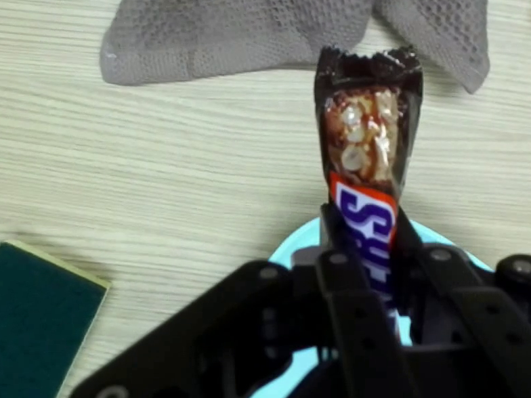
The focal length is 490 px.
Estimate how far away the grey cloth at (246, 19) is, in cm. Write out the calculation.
True size ≈ 21.8 cm
Edge pixels: (113, 19), (486, 19)
Apparent size = 486 - 113 = 373 px
Depth = focal length · true size / apparent size = 490 · 21.8 / 373 = 28.6 cm
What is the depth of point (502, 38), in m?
0.311
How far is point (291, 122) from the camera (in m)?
0.313
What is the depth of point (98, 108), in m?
0.310
